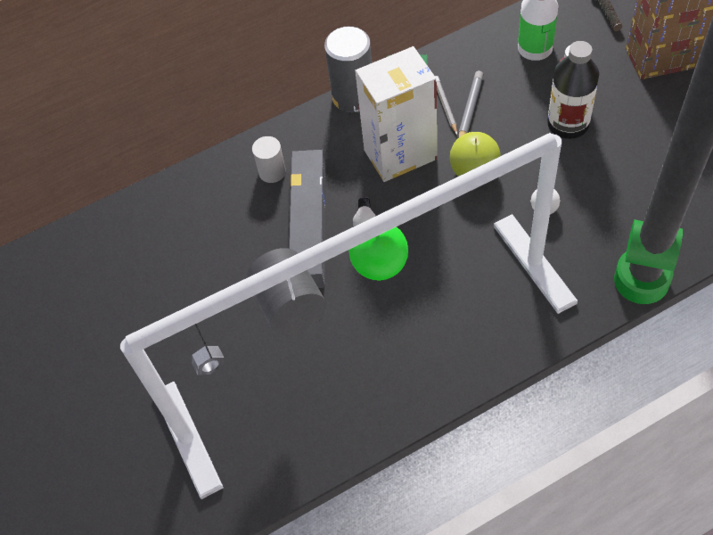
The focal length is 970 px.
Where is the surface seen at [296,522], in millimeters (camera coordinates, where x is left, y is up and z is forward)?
(128, -542, 2067)

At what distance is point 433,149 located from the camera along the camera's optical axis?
1410 millimetres

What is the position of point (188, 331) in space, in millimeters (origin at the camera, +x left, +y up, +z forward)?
(227, -86, 1318)

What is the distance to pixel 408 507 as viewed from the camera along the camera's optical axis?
206.6 cm

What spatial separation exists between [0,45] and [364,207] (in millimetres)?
648

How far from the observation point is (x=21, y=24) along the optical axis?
1519 mm

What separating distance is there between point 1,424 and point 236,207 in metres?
0.437

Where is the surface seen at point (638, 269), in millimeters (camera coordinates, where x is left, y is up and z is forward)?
(-361, -3, 1247)

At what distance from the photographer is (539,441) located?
211.8 cm

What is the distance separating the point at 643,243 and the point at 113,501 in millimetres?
726

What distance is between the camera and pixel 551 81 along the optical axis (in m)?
1.495

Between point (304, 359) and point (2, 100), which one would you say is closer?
point (304, 359)

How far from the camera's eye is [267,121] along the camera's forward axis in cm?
149.7

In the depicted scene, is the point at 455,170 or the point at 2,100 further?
the point at 2,100

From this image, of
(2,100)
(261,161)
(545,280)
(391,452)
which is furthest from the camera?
(2,100)

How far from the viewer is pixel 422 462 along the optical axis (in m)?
2.115

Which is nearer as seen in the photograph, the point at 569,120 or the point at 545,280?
the point at 545,280

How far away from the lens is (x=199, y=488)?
119.0cm

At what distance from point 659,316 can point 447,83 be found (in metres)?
1.012

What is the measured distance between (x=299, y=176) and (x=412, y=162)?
165 millimetres

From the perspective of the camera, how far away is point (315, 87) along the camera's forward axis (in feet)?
6.490

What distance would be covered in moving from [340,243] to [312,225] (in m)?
0.311

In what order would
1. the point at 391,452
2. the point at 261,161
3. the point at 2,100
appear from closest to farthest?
the point at 391,452 → the point at 261,161 → the point at 2,100
